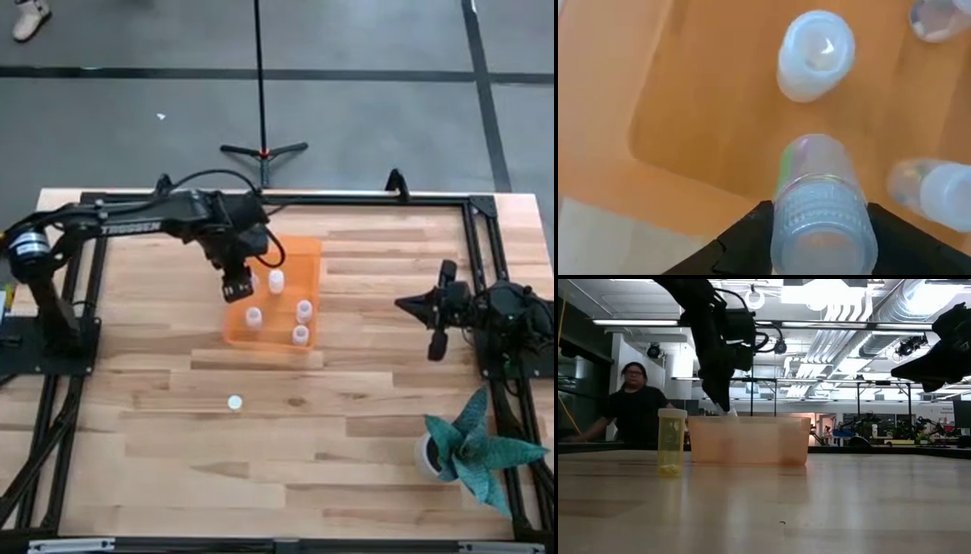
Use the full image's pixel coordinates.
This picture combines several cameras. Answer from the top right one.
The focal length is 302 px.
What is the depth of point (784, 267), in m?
0.087
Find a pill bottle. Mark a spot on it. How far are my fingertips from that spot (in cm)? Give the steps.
Where the fingertips would meet: at (823, 219), depth: about 11.0 cm
Pill bottle: at (820, 215), depth: about 8.4 cm
Ahead = object depth - fingertip depth = 8.4 - 11.0 = -2.6 cm
Right of the fingertips: about -0.3 cm
Down from the fingertips: about -0.5 cm
Straight-line distance = sqrt(ahead^2 + right^2 + down^2) = sqrt((-2.6)^2 + (-0.3)^2 + (-0.5)^2) = 2.7 cm
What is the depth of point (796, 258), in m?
0.086
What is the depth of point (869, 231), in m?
0.087
